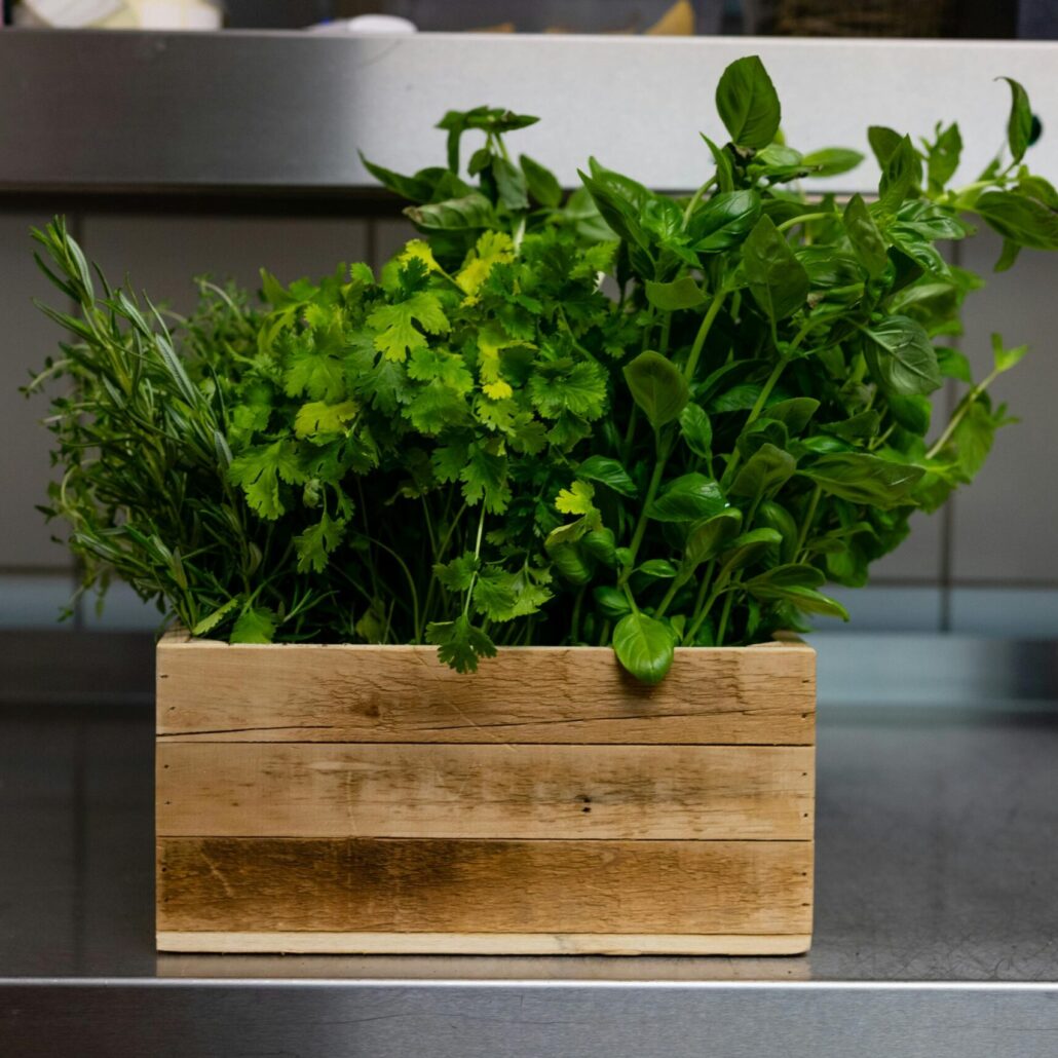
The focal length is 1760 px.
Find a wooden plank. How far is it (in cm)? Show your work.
Position in the image: (486, 695)
Edges: (157, 690), (814, 701)
Size in the image = √((814 - 157)² + (701 - 690)²) = 657 px
Physical size ≈ 34.8 cm
Depth = focal length × physical size / size in the image = 1760 × 34.8 / 657 = 93.2 cm
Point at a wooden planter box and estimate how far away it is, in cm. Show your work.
Position in the image: (485, 803)
Edges: (156, 792), (813, 803)
Size in the image = √((813 - 156)² + (803 - 792)²) = 657 px
Physical size ≈ 35.0 cm
Depth = focal length × physical size / size in the image = 1760 × 35.0 / 657 = 93.8 cm
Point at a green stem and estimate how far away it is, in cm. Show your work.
Position in the image: (644, 508)
Edges: (622, 587), (659, 435)
Size in the image = √((659 - 622)² + (587 - 435)²) = 156 px
Physical size ≈ 8.4 cm
Depth = focal length × physical size / size in the image = 1760 × 8.4 / 156 = 94.8 cm
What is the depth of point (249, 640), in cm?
94.9
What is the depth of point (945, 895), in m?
1.071
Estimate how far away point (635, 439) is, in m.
1.011
